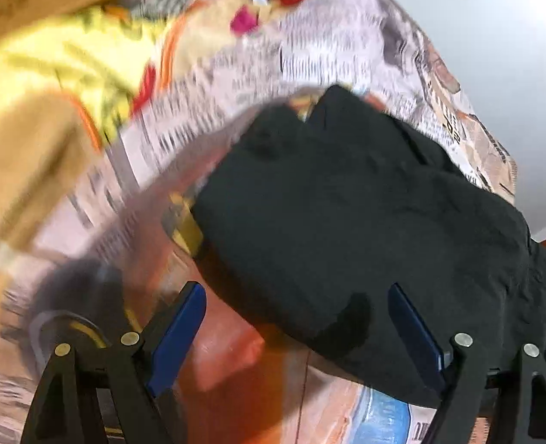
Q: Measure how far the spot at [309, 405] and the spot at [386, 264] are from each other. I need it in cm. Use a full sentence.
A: Measured point to point, the spot at [309, 405] and the spot at [386, 264] are 9.9 cm apart.
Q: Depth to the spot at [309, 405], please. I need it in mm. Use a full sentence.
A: Seen from the camera, the spot at [309, 405] lies at a depth of 131 mm.
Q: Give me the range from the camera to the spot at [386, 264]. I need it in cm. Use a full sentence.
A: The z-distance from the camera to the spot at [386, 264] is 13.8 cm.
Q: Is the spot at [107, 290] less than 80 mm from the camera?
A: no
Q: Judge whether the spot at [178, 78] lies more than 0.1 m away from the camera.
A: yes
